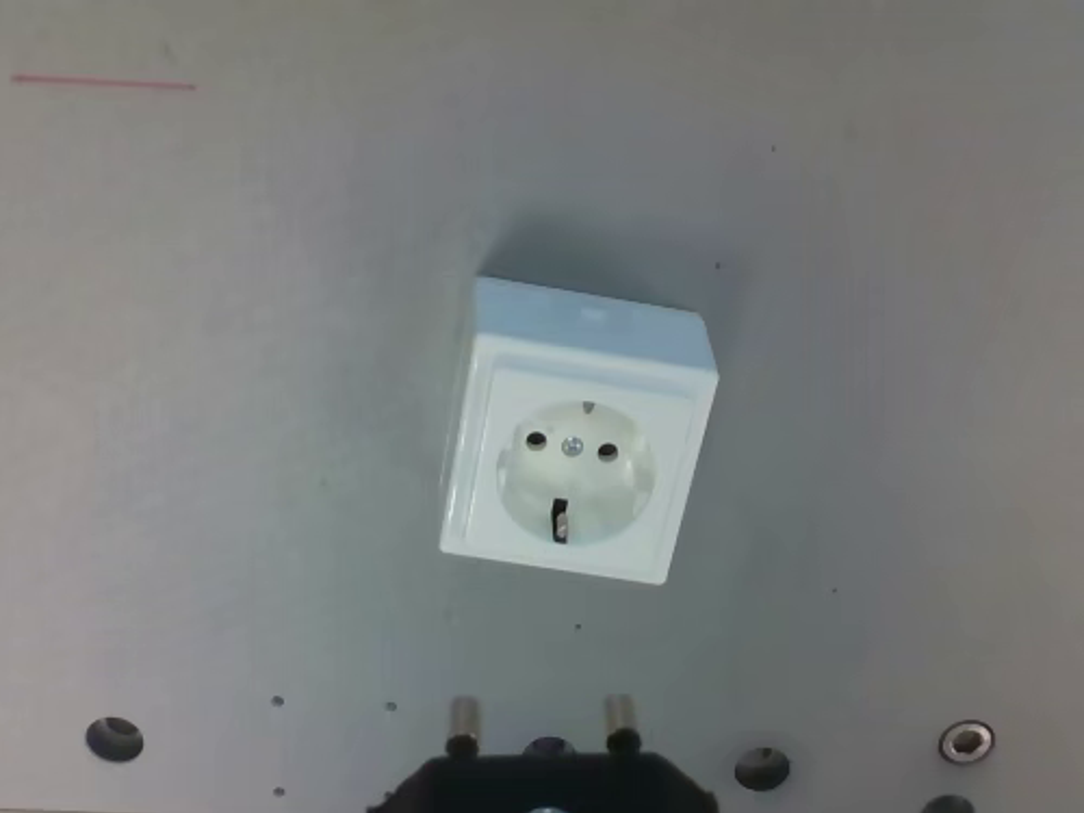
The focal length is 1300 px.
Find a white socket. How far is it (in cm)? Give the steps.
Location: (590, 389)
Edges: (561, 569), (602, 297)
Apparent size = √((602 − 561)² + (569 − 297)²) = 275 px
Physical size ≈ 7.4 cm
Distance = focal length × physical size / apparent size = 1300 × 7.4 / 275 = 35.0 cm
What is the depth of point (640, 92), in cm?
33.2
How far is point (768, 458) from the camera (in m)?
0.38
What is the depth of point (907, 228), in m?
0.35
